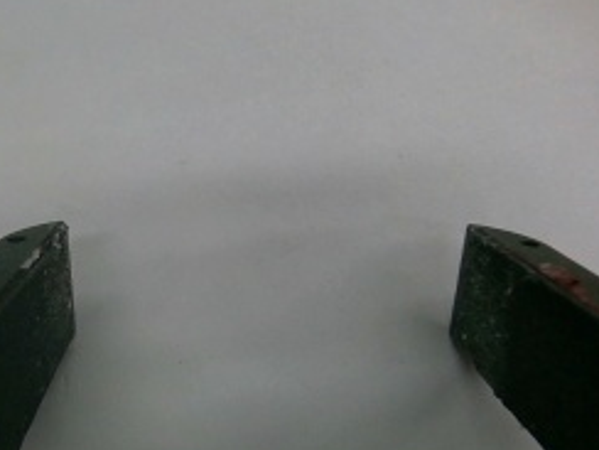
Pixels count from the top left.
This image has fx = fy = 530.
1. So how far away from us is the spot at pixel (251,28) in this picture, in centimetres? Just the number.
14.4
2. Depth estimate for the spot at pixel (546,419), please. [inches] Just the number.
3.1
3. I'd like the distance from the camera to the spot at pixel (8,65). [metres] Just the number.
0.130
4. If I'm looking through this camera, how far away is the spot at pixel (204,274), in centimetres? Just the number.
11.0
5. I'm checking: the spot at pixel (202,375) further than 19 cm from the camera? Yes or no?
No.
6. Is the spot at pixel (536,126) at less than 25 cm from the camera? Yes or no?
Yes.
